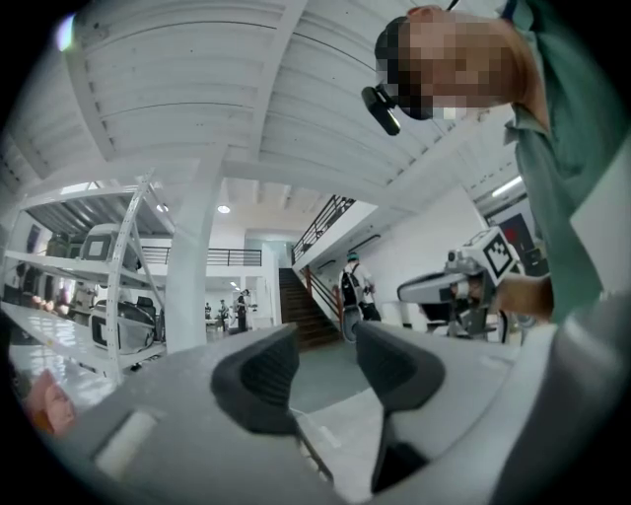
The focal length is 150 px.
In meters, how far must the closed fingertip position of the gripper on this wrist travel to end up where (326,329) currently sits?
3.576

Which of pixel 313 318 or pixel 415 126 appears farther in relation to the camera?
pixel 313 318

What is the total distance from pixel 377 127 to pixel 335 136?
452 mm

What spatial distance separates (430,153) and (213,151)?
2.587m

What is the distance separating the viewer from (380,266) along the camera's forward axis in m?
3.505

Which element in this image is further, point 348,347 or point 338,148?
point 348,347

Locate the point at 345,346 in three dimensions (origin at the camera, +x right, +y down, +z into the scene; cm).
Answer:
(47.2, 166.1, 231.2)

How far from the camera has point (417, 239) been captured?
267.5 cm

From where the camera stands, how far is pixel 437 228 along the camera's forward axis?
2343mm

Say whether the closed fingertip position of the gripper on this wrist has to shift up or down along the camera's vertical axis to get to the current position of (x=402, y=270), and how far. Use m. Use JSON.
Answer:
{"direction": "down", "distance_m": 0.366}

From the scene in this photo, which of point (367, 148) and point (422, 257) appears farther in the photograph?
point (422, 257)

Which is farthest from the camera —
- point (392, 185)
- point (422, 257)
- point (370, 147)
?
point (422, 257)

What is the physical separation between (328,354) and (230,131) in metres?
3.129

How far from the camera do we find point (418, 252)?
266.1 cm

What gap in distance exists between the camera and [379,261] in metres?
3.544

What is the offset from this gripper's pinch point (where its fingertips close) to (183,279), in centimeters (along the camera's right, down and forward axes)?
(-89.3, 13.4, 66.7)

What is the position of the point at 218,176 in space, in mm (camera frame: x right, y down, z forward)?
(-938, -707, 1159)

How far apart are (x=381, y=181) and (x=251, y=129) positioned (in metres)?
1.880

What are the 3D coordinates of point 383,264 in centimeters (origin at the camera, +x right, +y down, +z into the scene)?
(155.9, 32.8, 342.1)

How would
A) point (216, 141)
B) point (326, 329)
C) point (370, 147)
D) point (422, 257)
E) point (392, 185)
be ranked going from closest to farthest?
point (216, 141) < point (370, 147) < point (392, 185) < point (422, 257) < point (326, 329)

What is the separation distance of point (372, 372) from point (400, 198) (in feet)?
9.310

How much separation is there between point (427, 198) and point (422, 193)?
260 mm

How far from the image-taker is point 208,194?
40.39 inches

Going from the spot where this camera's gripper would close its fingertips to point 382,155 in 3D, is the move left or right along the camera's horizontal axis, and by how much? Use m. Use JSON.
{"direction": "right", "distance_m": 0.789}

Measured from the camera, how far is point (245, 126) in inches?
43.63

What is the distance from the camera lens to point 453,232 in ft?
6.865

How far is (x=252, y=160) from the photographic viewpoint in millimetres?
1322
